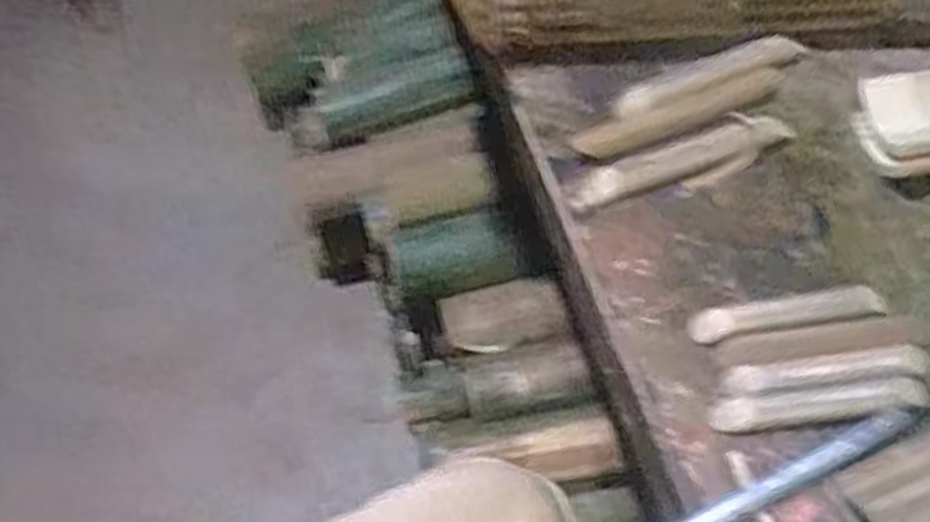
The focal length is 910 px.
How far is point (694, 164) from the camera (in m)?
0.597
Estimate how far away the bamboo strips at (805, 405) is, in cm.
50.6
